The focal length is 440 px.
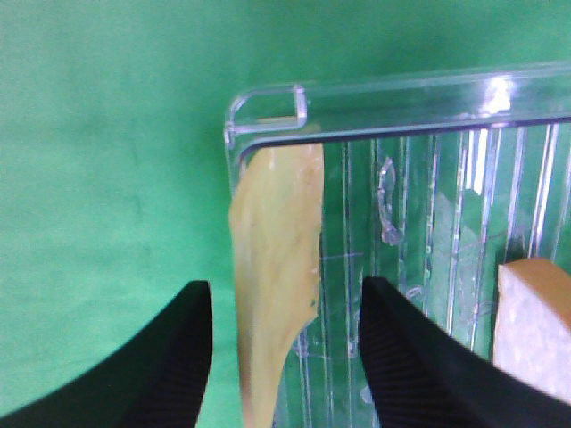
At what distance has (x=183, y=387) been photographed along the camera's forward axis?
91 mm

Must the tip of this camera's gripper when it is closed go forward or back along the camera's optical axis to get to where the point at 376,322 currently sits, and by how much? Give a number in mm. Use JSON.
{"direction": "back", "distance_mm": 18}

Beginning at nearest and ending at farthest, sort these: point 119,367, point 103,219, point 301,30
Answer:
point 119,367
point 301,30
point 103,219

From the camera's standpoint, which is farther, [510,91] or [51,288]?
[51,288]

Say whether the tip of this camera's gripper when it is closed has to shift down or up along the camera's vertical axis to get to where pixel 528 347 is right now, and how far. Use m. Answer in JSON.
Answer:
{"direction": "down", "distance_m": 0.027}

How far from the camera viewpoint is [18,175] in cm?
16.9

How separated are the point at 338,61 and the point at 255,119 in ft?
0.120

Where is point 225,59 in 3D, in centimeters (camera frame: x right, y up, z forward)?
(-2.1, 4.8, 15.6)

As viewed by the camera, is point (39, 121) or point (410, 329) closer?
point (410, 329)

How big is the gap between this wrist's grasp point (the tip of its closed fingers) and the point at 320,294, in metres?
0.073

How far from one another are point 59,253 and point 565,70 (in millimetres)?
206

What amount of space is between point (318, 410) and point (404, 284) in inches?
3.08

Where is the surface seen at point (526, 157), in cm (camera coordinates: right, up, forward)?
(9.4, 1.4, 17.2)

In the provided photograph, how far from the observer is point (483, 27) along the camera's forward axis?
15.5 centimetres

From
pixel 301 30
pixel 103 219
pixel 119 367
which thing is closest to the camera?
pixel 119 367

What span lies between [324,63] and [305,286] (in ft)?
0.281

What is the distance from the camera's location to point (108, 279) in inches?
7.35

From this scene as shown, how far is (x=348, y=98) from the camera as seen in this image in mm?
161

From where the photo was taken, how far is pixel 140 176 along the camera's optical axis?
17.1 cm

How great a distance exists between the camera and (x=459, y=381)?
0.233 ft

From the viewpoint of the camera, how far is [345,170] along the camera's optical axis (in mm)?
171

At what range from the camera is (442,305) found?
196 millimetres

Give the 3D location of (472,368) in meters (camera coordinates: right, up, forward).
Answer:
(0.032, -0.029, 0.075)

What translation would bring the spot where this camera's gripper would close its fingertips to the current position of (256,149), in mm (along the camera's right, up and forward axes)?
(-7, 44, 0)

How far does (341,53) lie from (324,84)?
12 mm

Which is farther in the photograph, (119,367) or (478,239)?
(478,239)

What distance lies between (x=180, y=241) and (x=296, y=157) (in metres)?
0.064
